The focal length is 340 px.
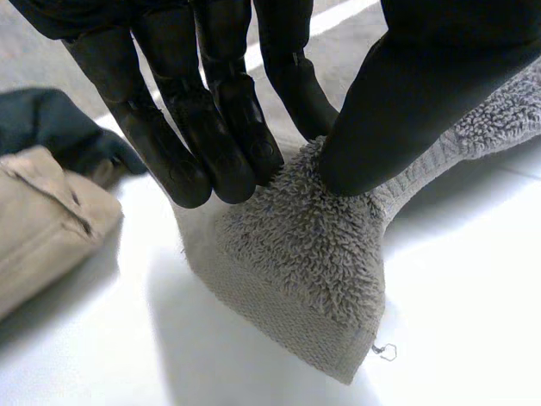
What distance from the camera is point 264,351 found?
148 millimetres

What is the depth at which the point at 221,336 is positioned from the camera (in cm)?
15.8

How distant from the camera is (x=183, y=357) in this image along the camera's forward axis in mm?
156

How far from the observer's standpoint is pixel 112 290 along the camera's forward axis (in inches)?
7.84

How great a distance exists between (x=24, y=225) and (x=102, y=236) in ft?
0.166

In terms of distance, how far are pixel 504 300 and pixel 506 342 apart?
0.018 meters

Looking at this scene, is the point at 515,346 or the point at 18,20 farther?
the point at 18,20

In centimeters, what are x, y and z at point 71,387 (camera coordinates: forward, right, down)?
(16.0, -9.5, 8.9)

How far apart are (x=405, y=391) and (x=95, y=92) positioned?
659 millimetres

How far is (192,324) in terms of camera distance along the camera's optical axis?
16.7 centimetres

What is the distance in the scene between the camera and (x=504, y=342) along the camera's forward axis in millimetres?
124

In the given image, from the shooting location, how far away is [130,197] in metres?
0.285

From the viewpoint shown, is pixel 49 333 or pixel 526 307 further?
pixel 49 333

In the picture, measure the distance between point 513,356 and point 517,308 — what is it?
20 millimetres

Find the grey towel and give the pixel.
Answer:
(305,265)

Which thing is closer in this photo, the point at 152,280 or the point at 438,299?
the point at 438,299

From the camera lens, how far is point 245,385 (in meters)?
0.140

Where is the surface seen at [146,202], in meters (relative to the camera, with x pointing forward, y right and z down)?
(0.272, -0.100, -0.001)
